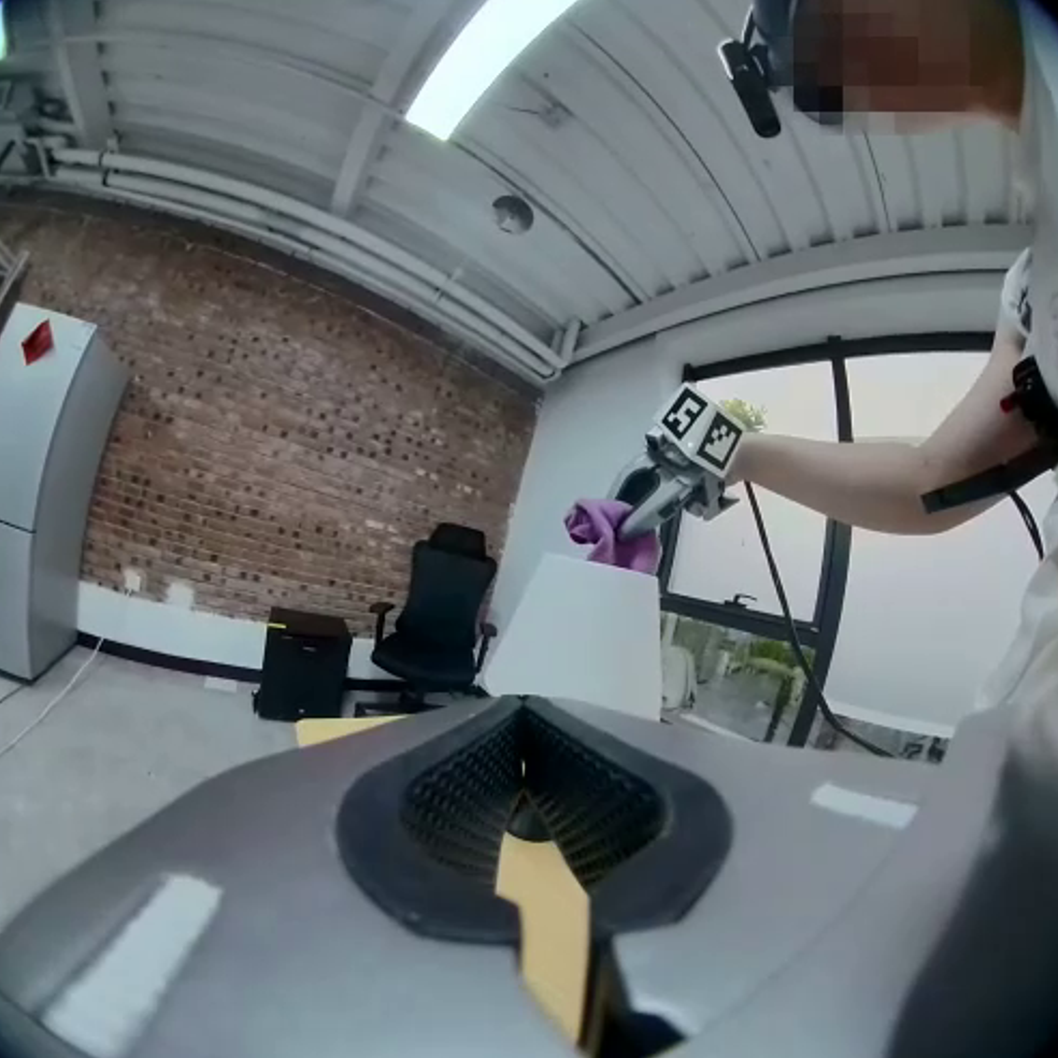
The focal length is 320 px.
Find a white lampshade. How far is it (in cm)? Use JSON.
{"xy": [583, 635], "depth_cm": 31.4}
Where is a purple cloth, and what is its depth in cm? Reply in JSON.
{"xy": [592, 523], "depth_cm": 36.9}
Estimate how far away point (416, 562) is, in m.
1.85
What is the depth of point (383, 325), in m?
1.80
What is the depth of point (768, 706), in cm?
119.5
